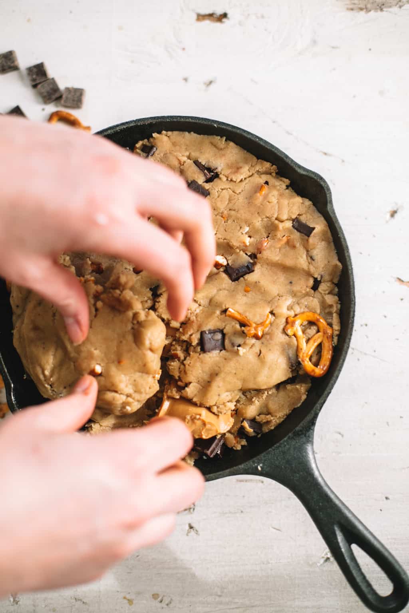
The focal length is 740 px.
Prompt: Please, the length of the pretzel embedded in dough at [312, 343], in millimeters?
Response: 39

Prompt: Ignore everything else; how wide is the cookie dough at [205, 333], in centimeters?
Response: 19.5

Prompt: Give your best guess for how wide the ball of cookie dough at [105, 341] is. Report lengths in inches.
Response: 3.6

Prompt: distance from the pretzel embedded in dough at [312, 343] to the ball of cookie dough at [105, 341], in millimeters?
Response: 122

